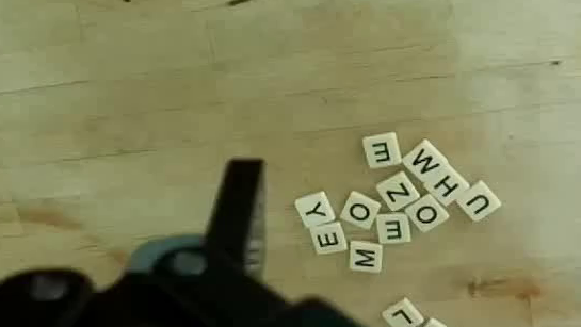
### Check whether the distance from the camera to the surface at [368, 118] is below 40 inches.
yes

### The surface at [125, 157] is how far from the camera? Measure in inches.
18.4 inches

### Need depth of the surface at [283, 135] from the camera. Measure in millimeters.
443 millimeters

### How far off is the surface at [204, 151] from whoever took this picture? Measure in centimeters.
45.7 centimeters

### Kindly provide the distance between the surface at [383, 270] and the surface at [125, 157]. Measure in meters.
0.167 meters

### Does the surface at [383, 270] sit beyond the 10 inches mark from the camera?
yes

